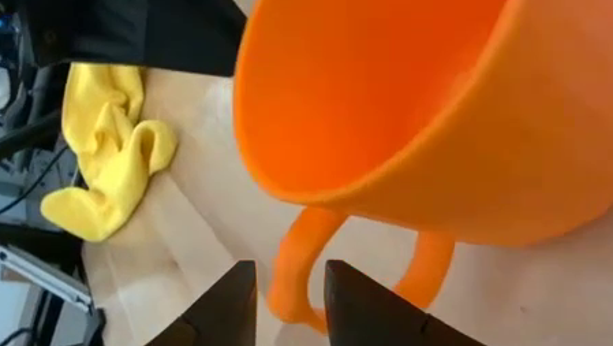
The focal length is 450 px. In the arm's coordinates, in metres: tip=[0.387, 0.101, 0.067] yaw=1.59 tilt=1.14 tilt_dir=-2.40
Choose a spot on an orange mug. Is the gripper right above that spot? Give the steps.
Orange mug: at (481, 141)
Going straight down, the gripper lands at: (481, 307)
Gap right in the picture: about 0.048 m
Gap up in the picture: about 0.016 m
Picture right, in the arm's axes = (cos(yaw), sin(yaw)) = (cos(1.59), sin(1.59)) = (-0.019, 1.000)
Picture up, in the arm's axes = (-sin(yaw), cos(yaw)) = (-1.000, -0.019)
Move = gap right * picture right + gap up * picture up = 0.048 * (-0.019, 1.000) + 0.016 * (-1.000, -0.019) = (-0.017, 0.048) m
Goal = tip + move = (0.387, 0.101) + (-0.017, 0.048) = (0.370, 0.149) m
Length of the move = sqrt((-0.017)^2 + 0.048^2) = 0.051 m
Lined up (within 0.02 m)? 0.051 >= 0.02, so no
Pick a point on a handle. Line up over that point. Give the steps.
Handle: at (317, 224)
Going straight down, the gripper lands at: (481, 307)
Gap right in the picture: about -0.003 m
Gap up in the picture: about 0.017 m
Picture right, in the arm's axes = (cos(yaw), sin(yaw)) = (cos(1.59), sin(1.59)) = (-0.019, 1.000)
Picture up, in the arm's axes = (-sin(yaw), cos(yaw)) = (-1.000, -0.019)
Move = gap right * picture right + gap up * picture up = -0.003 * (-0.019, 1.000) + 0.017 * (-1.000, -0.019) = (-0.017, -0.003) m
Goal = tip + move = (0.387, 0.101) + (-0.017, -0.003) = (0.370, 0.098) m
Length of the move = sqrt((-0.017)^2 + (-0.003)^2) = 0.017 m
Lined up to begin with (within 0.02 m)? 0.017 < 0.02, so yes
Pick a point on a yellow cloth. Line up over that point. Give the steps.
Yellow cloth: at (123, 148)
Going straight down, the gripper lands at: (481, 307)
Gap right in the picture: about -0.318 m
Gap up in the picture: about 0.197 m
Picture right, in the arm's axes = (cos(yaw), sin(yaw)) = (cos(1.59), sin(1.59)) = (-0.019, 1.000)
Picture up, in the arm's axes = (-sin(yaw), cos(yaw)) = (-1.000, -0.019)
Move = gap right * picture right + gap up * picture up = -0.318 * (-0.019, 1.000) + 0.197 * (-1.000, -0.019) = (-0.191, -0.322) m
Goal = tip + move = (0.387, 0.101) + (-0.191, -0.322) = (0.196, -0.221) m
Length of the move = sqrt((-0.191)^2 + (-0.322)^2) = 0.374 m
Lined up to begin with (within 0.02 m)? 0.374 >= 0.02, so no
